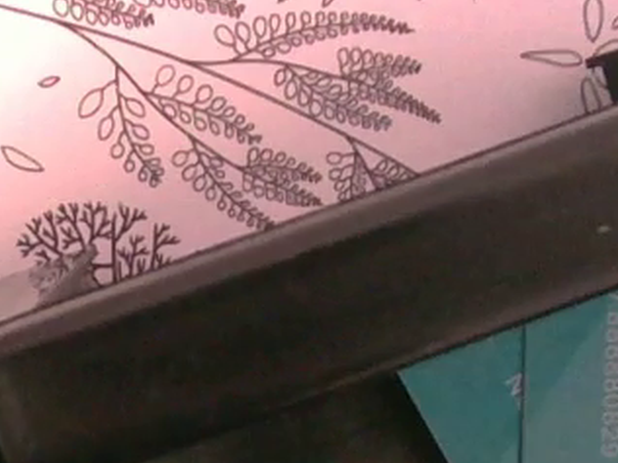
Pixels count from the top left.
What's the distance to the point at column 380, row 118 from the camera position?
(A) 130 millimetres
(B) 278 millimetres
(C) 190 millimetres
-> A
what depth is the point at column 300, row 139 at
(A) 76 millimetres
(B) 128 millimetres
(C) 45 millimetres
(D) 27 millimetres
-> B
How much distance separates the camera from the point at column 452, row 96?
(A) 91 millimetres
(B) 132 millimetres
-> B
how far is the point at column 208, row 202 from the point at column 380, row 118 in real life
(A) 29 millimetres
(B) 46 millimetres
-> A
How far from the camera would you say the point at column 204, row 57 is?
(A) 125 millimetres
(B) 66 millimetres
-> A
How far off is the point at column 218, row 57 from whoever took this picture?
(A) 31 millimetres
(B) 62 millimetres
(C) 125 millimetres
(D) 251 millimetres
-> C
What is the true 3D distance from the point at column 300, row 139 to the point at column 204, row 57?
(A) 31 millimetres
(B) 19 millimetres
-> B
From the camera's point of view, is the point at column 208, row 202 more than 70 millimetres away?
(A) Yes
(B) No
-> A
